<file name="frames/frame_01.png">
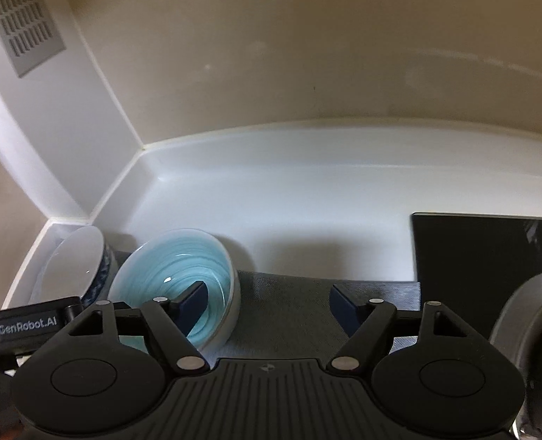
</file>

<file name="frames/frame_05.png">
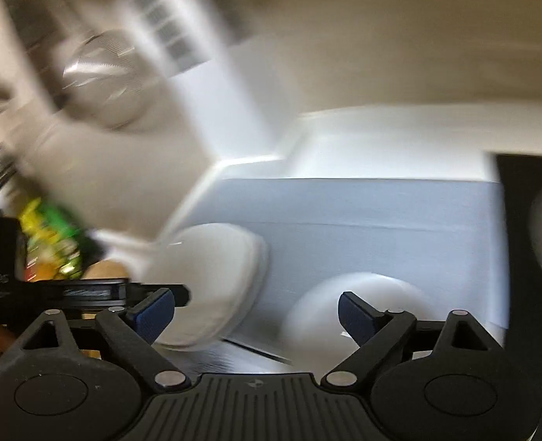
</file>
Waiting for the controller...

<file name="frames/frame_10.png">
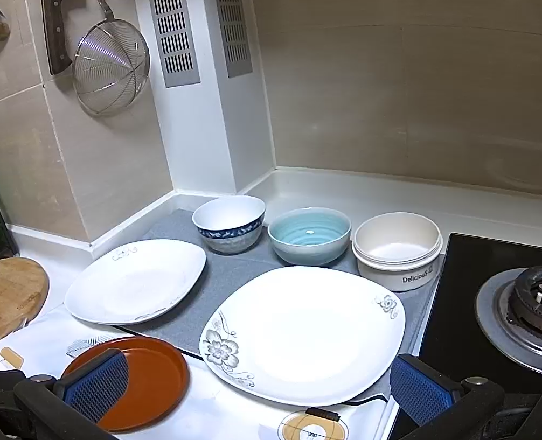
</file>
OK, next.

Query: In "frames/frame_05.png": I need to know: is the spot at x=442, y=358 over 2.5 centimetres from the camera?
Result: Yes.
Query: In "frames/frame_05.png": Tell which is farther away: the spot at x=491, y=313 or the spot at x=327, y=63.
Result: Probably the spot at x=327, y=63.
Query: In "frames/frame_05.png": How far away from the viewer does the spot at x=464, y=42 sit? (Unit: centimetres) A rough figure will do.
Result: I'd say 35 centimetres.
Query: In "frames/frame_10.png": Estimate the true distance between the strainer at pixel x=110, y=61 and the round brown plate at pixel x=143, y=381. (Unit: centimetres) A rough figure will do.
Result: approx 47 centimetres
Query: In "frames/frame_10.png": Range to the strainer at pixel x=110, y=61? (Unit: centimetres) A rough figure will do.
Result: Roughly 57 centimetres.
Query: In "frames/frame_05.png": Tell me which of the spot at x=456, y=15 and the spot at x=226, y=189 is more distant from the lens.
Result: The spot at x=226, y=189 is the farther one.
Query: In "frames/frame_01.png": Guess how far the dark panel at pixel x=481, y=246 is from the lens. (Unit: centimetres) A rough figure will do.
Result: About 19 centimetres.
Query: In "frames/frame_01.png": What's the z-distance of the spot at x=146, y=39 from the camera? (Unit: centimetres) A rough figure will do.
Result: Maybe 23 centimetres.
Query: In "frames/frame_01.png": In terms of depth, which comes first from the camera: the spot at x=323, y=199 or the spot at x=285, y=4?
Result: I'd say the spot at x=285, y=4.
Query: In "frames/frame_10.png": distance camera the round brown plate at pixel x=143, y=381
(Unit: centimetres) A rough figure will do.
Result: Around 41 centimetres.
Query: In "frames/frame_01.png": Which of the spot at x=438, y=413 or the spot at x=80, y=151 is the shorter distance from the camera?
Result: Should be the spot at x=438, y=413.
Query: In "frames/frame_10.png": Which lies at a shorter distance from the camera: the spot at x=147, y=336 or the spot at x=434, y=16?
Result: The spot at x=147, y=336, I think.
